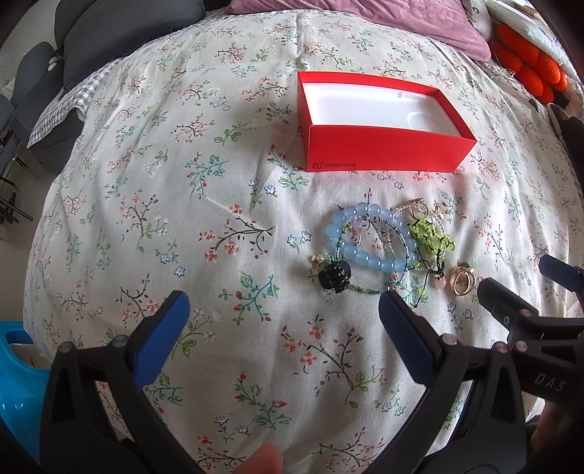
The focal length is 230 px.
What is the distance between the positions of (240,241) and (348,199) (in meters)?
0.10

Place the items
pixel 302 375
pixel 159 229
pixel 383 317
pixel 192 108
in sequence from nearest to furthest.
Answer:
pixel 383 317
pixel 302 375
pixel 159 229
pixel 192 108

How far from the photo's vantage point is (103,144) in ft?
0.86

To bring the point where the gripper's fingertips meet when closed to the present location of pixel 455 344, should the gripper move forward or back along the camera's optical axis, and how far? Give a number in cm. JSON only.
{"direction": "back", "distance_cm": 7.5}

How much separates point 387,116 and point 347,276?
0.16 m

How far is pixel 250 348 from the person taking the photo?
0.14m

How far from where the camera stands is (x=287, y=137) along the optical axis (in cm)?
21.4

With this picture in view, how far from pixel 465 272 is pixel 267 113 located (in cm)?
25.9

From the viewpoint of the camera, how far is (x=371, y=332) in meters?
0.14

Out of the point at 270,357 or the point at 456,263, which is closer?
the point at 270,357

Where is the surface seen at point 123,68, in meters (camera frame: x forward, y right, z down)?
(0.347, -0.404, -0.408)

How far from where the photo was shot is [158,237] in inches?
6.97

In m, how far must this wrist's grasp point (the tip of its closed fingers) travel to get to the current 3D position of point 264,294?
0.03

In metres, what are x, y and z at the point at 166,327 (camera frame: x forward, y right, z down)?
(0.078, -0.048, 0.041)

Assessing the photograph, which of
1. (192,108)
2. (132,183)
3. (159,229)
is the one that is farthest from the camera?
(192,108)

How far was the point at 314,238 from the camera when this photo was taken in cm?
17.6

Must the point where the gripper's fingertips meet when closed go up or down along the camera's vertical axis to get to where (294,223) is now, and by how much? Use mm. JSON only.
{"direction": "up", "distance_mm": 39}

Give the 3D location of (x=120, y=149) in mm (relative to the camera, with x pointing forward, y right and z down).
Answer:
(253, -240, -118)

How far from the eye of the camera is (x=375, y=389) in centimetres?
11.9

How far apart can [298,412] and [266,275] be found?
0.11 meters

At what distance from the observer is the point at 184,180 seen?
0.20 meters

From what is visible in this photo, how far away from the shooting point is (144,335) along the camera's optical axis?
0.07 m

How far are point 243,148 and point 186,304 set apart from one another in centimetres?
15.8

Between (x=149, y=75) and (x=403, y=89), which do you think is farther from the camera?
(x=149, y=75)

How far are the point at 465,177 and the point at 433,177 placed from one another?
0.05 meters

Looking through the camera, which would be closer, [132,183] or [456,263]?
[456,263]

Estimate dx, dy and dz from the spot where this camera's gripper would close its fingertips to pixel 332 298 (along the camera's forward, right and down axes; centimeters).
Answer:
(2.5, 3.7, 1.5)
